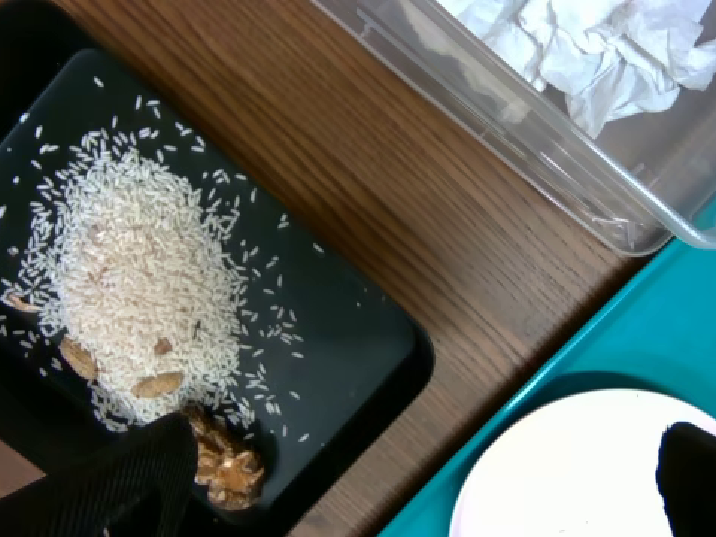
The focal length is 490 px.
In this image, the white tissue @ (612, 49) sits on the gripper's right.
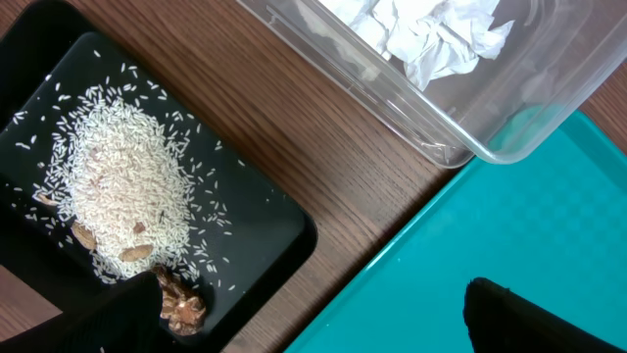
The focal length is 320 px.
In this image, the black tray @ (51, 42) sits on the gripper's left.
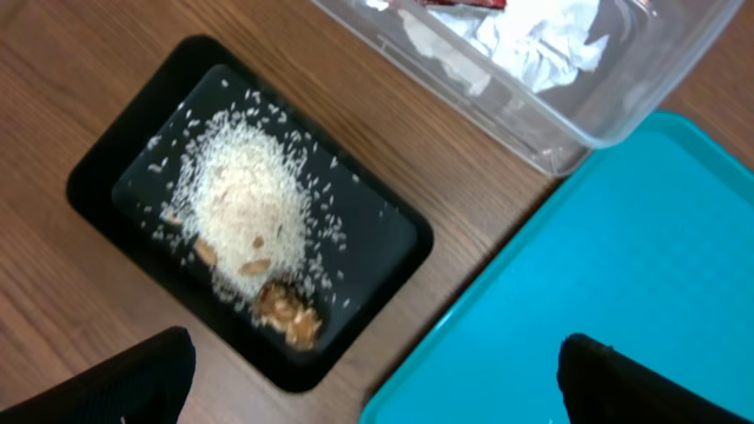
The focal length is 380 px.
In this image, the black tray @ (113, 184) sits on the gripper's left.
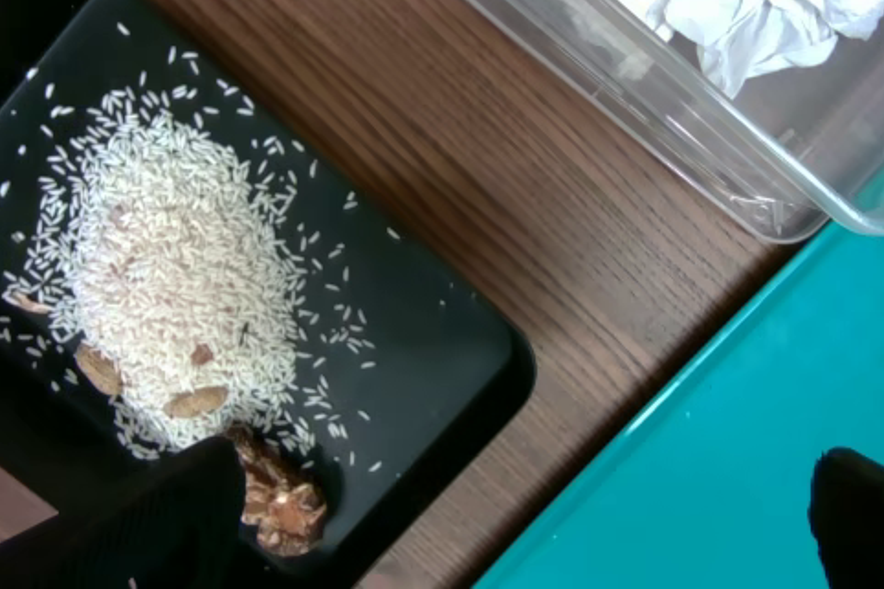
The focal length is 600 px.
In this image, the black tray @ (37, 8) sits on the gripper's left.
